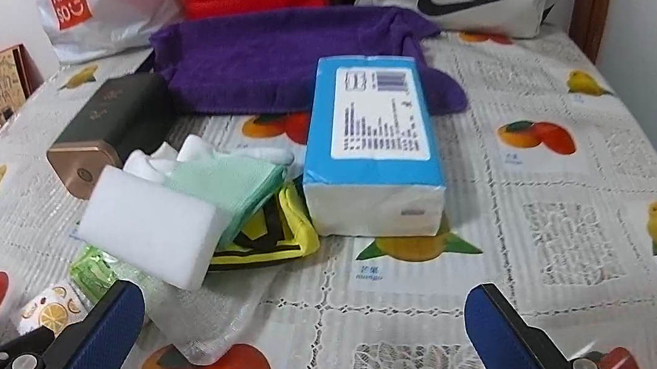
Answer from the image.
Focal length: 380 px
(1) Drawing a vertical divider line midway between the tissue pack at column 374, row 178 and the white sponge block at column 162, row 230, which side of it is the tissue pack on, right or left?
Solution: right
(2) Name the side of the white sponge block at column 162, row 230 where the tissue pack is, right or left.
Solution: right
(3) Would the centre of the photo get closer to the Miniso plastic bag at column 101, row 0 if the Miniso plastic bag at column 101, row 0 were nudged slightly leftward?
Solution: no
